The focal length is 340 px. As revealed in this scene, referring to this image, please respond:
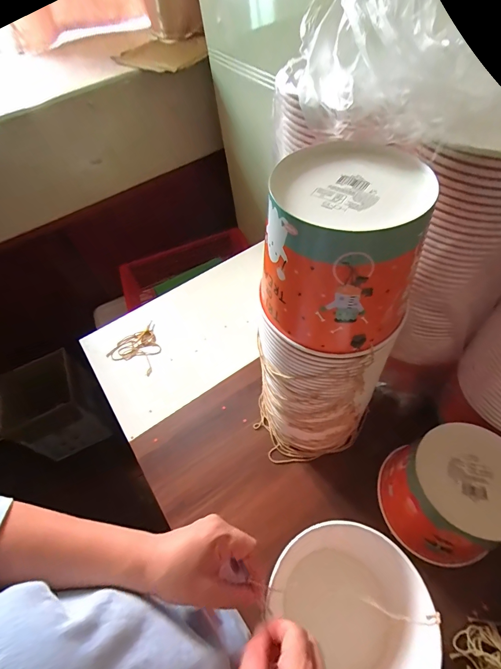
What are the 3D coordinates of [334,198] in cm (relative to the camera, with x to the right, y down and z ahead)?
(7.0, -11.2, 28.0)

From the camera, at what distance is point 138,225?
1060 millimetres

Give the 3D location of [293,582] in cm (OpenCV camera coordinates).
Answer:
(5.6, 32.6, 44.5)

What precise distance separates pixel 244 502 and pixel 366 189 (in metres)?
0.47

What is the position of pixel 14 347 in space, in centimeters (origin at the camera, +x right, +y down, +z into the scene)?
(-79.6, 4.4, 114.3)

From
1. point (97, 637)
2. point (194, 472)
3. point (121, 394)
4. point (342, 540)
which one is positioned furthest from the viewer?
point (121, 394)

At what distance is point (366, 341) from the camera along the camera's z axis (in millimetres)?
324

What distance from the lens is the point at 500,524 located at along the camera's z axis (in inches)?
14.68

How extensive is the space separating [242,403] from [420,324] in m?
0.33

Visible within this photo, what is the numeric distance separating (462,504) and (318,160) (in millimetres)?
406

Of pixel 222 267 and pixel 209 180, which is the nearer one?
pixel 222 267

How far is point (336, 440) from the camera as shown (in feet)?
1.73

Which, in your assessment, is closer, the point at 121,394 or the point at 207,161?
the point at 121,394

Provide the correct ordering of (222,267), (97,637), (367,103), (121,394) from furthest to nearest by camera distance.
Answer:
(222,267) → (121,394) → (367,103) → (97,637)

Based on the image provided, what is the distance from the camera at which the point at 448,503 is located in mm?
391

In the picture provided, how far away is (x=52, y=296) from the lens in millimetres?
1134

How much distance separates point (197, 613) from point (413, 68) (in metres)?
0.55

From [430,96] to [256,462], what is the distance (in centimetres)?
51.4

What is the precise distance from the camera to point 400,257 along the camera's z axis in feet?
0.86

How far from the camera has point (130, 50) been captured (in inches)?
42.26

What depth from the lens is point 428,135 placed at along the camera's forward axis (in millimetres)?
290

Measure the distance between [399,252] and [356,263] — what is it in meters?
0.04

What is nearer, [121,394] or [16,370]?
[121,394]
